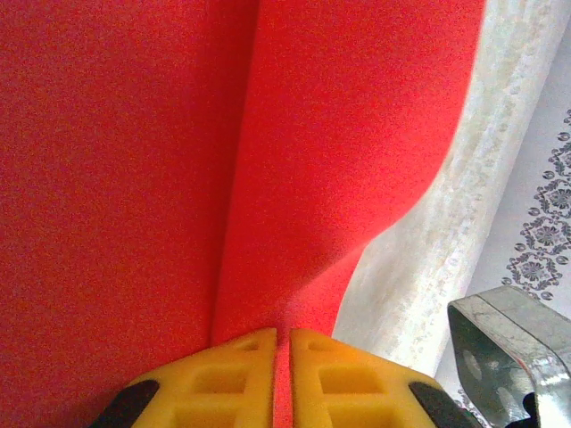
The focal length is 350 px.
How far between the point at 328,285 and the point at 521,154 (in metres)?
0.582

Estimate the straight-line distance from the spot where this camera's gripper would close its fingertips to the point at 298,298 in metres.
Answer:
0.013

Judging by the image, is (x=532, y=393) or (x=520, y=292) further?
(x=520, y=292)

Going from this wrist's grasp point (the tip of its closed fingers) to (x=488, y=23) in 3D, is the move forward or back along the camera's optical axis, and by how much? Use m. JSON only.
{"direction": "forward", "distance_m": 0.079}

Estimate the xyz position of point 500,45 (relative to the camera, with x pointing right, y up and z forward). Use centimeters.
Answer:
(13.3, 10.3, 20.9)

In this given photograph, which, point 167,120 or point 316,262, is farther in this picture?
point 316,262

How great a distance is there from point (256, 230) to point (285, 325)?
3.3 cm

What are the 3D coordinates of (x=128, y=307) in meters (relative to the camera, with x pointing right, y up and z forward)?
(-0.026, -0.016, 0.061)

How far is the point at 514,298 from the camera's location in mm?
113

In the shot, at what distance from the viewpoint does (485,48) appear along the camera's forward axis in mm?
183

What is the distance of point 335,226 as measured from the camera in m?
0.094

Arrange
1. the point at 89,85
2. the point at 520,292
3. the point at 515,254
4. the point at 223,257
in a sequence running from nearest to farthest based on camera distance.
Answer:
1. the point at 89,85
2. the point at 223,257
3. the point at 520,292
4. the point at 515,254

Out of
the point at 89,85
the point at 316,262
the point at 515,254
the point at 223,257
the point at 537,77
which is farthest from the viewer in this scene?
the point at 515,254

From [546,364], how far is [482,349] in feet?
0.072

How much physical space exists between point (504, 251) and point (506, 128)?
308mm

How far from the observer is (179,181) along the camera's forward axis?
6.1cm

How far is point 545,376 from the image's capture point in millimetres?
87

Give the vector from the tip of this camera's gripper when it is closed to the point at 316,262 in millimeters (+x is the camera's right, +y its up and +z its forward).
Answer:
(9, 22, 1)

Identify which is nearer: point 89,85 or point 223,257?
point 89,85

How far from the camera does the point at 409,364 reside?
0.318 m

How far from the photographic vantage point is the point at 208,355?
73 millimetres

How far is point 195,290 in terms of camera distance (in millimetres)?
71

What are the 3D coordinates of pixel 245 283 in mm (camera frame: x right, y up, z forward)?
(-8, -15, 80)

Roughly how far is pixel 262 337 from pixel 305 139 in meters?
0.047

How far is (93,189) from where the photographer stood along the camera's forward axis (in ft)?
0.168

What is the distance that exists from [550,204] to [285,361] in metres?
0.593

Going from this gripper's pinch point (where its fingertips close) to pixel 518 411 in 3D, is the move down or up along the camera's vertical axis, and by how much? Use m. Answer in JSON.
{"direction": "down", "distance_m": 0.023}
